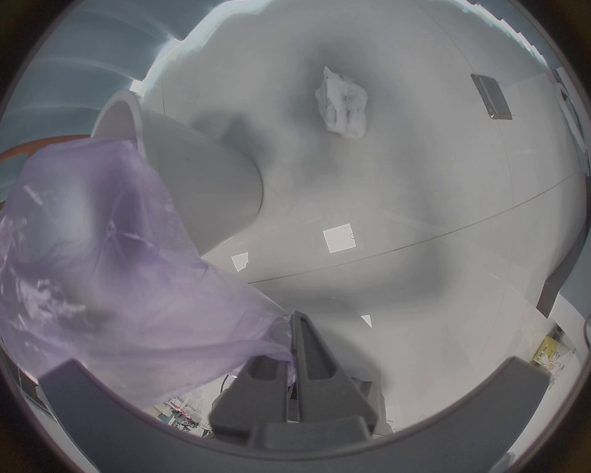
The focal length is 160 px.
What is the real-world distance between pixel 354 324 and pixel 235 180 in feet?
1.259

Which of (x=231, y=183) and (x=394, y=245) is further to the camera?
(x=394, y=245)

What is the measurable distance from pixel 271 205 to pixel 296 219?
55 millimetres

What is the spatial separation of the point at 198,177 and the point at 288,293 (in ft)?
0.979

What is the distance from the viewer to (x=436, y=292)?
0.273 metres

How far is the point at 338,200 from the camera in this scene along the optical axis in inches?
10.93

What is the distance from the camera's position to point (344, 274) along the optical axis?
31.0 centimetres

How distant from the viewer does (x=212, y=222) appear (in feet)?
0.536

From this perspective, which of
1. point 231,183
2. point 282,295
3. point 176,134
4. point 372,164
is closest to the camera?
point 176,134

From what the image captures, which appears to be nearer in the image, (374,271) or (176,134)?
(176,134)

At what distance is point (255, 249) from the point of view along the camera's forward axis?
1.116 feet

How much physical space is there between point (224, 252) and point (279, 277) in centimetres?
14.7

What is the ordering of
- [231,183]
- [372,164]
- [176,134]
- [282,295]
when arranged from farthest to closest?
[282,295] > [372,164] > [231,183] > [176,134]

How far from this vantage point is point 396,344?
328 mm

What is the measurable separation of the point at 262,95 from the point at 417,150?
1.037 feet

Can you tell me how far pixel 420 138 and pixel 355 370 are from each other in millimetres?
616

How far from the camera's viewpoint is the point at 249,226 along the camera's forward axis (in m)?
0.329

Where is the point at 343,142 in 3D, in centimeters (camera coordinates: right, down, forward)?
(8.5, -16.5, 25.0)

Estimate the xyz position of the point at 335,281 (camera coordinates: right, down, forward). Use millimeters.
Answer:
(83, 94, 319)

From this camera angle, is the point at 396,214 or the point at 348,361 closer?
the point at 396,214

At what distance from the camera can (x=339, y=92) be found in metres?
0.163

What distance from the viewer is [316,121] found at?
0.249 metres

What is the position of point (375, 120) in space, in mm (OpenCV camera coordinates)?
(143, -205, 225)
